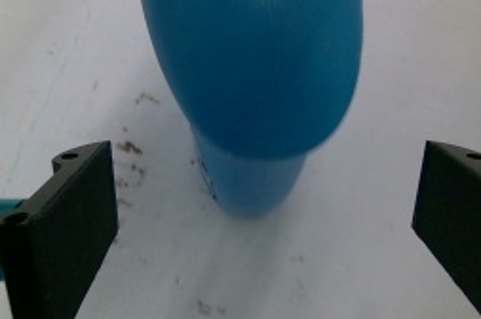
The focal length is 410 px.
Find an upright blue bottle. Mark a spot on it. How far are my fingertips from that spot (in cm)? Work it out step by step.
Where the fingertips would meet: pixel (265, 184), depth ≈ 11.4 cm
Upright blue bottle: pixel (246, 63), depth ≈ 8.7 cm
Ahead = object depth − fingertip depth = 8.7 − 11.4 = -2.7 cm
Right of the fingertips ≈ -0.6 cm
Down from the fingertips ≈ -2.7 cm
Total distance = √(ahead² + right² + down²) = √((-2.7)² + (-0.6)² + (-2.7)²) = 3.9 cm
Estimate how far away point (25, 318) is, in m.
0.07
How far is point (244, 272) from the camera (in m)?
0.23
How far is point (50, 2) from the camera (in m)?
0.28
